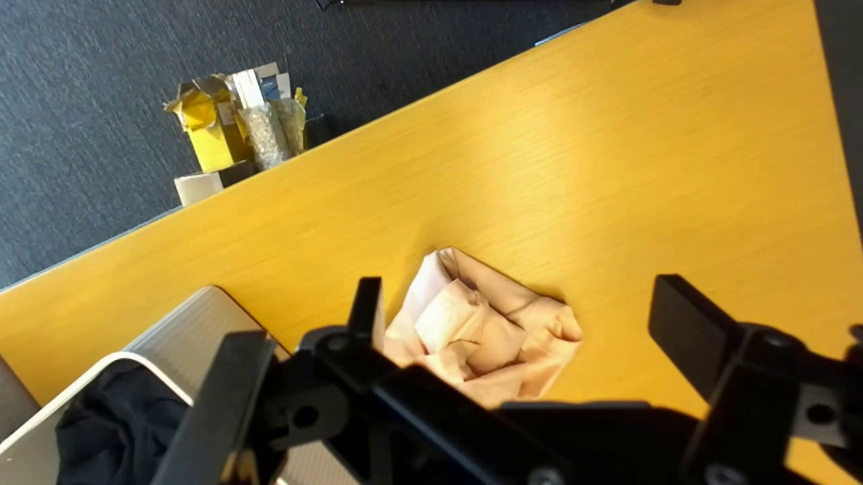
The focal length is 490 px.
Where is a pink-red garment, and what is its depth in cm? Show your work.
Location: (489, 334)
Endpoints: (405, 295), (558, 374)
Apparent span = √((558 − 405)² + (374 − 295)²) = 172 px
Real span ≈ 18.3 cm
Depth = focal length × real span / apparent span = 490 × 18.3 / 172 = 52.1 cm
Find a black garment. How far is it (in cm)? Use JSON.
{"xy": [121, 418], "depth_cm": 52.1}
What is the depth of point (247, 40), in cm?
117.4
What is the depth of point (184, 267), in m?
0.532
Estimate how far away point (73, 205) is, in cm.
131.2
